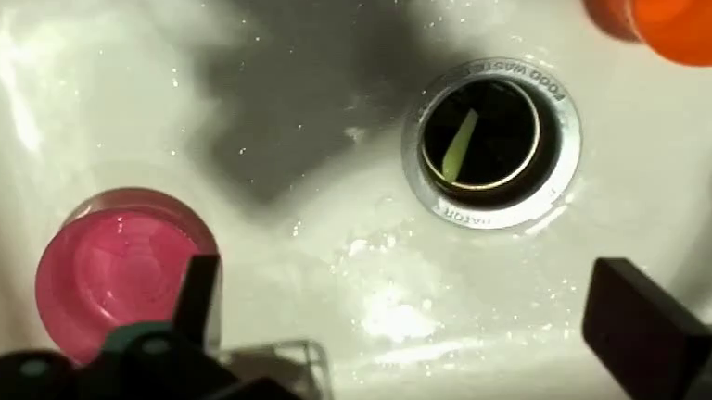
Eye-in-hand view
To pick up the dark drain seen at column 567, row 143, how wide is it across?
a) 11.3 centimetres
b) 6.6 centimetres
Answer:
a) 11.3 centimetres
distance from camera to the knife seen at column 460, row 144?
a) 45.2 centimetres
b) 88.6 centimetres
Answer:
a) 45.2 centimetres
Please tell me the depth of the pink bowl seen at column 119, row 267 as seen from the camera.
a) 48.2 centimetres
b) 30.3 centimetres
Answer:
a) 48.2 centimetres
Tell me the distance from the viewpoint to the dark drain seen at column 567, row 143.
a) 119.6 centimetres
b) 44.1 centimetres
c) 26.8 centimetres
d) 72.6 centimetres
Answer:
b) 44.1 centimetres
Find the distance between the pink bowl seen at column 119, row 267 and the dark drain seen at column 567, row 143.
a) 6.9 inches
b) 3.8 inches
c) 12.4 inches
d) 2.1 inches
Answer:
c) 12.4 inches
